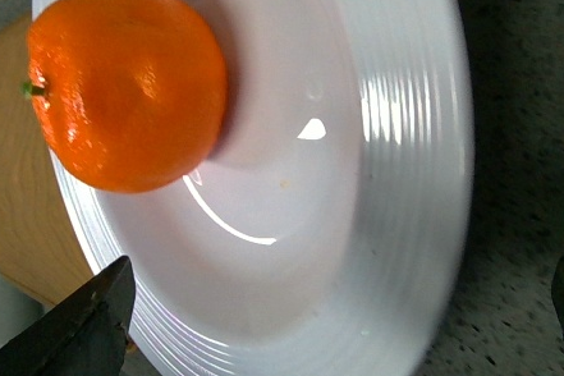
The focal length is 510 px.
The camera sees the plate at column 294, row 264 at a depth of 169 millimeters.
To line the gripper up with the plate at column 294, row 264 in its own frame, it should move 7 millimeters left and 46 millimeters down.
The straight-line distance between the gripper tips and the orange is 89 millimeters.
